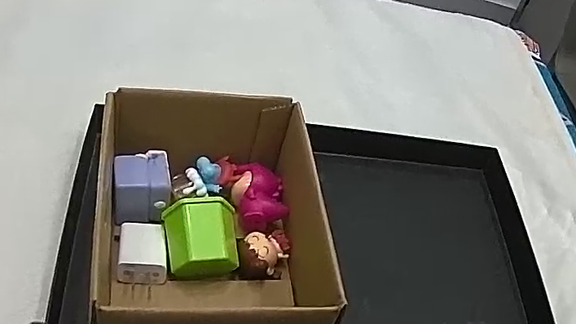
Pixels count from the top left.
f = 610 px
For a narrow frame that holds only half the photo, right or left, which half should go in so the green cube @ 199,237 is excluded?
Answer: Right.
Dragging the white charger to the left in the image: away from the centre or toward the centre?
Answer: Away from the centre.
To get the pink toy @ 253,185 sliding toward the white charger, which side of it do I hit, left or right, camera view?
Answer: Right.
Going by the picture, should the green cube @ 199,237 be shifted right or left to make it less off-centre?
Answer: Right.
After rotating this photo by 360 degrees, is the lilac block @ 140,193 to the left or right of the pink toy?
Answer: Left.
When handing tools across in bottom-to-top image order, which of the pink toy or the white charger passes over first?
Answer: The white charger.
